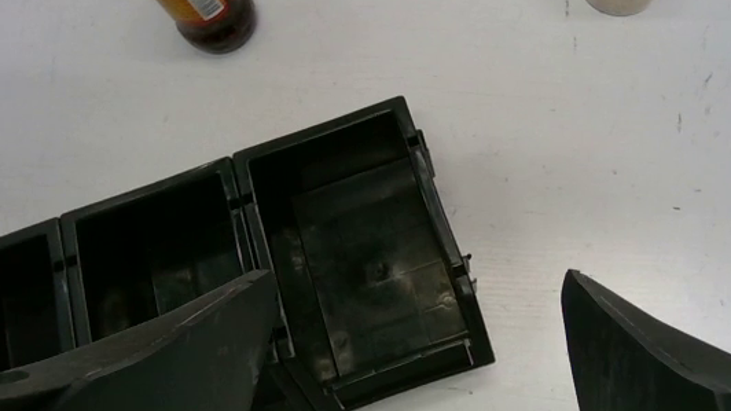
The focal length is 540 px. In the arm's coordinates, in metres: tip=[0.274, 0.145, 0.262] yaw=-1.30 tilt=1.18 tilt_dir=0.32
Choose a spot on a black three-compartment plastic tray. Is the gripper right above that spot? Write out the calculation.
Black three-compartment plastic tray: pixel (331, 205)
Where the gripper would land: (464, 344)
Gap right in the image ≈ -0.104 m
Gap up in the image ≈ 0.108 m
Image right, in the arm's axes = (cos(yaw), sin(yaw)) = (cos(-1.30), sin(-1.30)) = (0.267, -0.964)
Image up, in the arm's axes = (-sin(yaw), cos(yaw)) = (0.964, 0.267)
Move = gap right × image right + gap up × image up = -0.104 × (0.267, -0.964) + 0.108 × (0.964, 0.267) = (0.076, 0.129) m
Goal = tip + move = (0.274, 0.145) + (0.076, 0.129) = (0.350, 0.274) m
Distance to move = √(0.076² + 0.129²) = 0.150 m
Lined up (within 0.02 m)? 0.150 ≥ 0.02, so no
